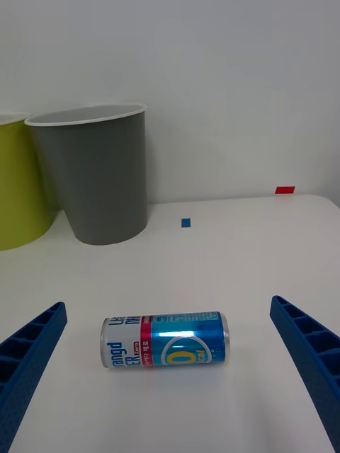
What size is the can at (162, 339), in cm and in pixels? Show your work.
Real span ~ 13.3 cm
Edge pixels: (101, 343), (229, 336)
Span in the image = sqrt((229 - 101)**2 + (343 - 336)**2) = 128 px
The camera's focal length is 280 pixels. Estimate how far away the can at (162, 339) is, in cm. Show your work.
Distance = focal length * real span / span in the image = 280 * 13.3 / 128 = 29.1 cm
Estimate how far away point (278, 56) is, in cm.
52.5
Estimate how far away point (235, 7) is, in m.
0.487
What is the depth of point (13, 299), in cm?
41.7
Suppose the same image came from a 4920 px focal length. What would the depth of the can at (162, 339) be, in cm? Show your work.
Distance = focal length * real span / span in the image = 4920 * 13.3 / 128 = 511.2 cm
